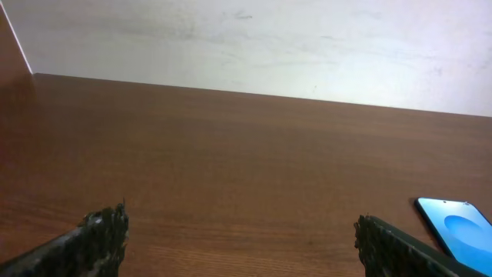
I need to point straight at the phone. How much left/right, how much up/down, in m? right by 0.263 m, down by 0.158 m
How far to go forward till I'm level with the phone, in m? 0.155 m
